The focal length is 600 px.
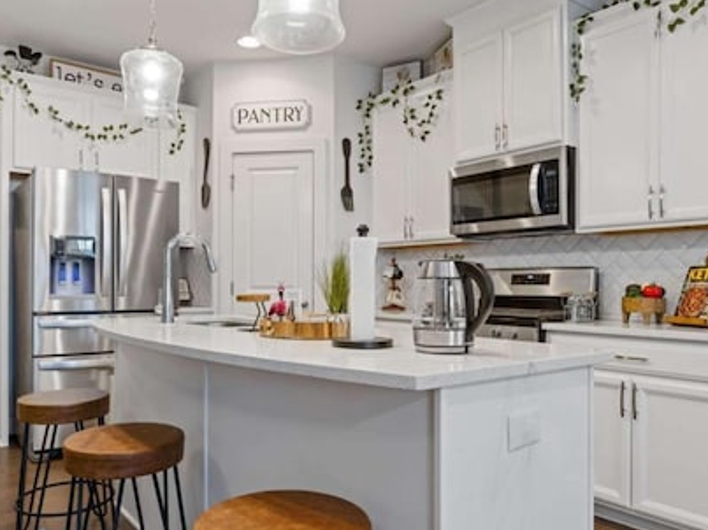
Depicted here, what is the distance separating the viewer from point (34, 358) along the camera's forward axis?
12.3ft

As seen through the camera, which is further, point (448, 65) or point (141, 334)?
point (448, 65)

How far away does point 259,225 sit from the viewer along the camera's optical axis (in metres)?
4.55

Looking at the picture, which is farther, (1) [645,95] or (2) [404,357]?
(1) [645,95]

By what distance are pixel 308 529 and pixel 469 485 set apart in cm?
40

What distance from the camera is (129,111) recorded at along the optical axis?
8.69ft

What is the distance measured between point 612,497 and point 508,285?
1435 mm

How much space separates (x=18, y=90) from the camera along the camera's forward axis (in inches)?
157

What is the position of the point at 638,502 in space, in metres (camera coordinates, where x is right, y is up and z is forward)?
(1.24, -1.05, 2.70)

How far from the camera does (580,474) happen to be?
1725 mm

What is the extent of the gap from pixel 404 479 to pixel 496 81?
282 centimetres

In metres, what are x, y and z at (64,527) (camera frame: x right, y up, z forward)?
(-1.34, -1.22, 2.67)

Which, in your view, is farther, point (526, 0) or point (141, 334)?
point (526, 0)

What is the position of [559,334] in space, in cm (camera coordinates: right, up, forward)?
(100, -35, 304)

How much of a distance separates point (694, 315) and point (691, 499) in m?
0.82

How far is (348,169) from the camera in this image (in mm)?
4573

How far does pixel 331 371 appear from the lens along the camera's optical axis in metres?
1.35

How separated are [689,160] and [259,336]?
215cm

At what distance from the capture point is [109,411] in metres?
2.87

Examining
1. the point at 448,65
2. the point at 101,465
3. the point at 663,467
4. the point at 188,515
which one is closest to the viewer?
the point at 101,465

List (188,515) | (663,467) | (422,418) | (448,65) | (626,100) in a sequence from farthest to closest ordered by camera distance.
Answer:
(448,65) → (626,100) → (663,467) → (188,515) → (422,418)

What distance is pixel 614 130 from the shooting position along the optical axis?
3179mm

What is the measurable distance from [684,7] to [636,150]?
25.6 inches
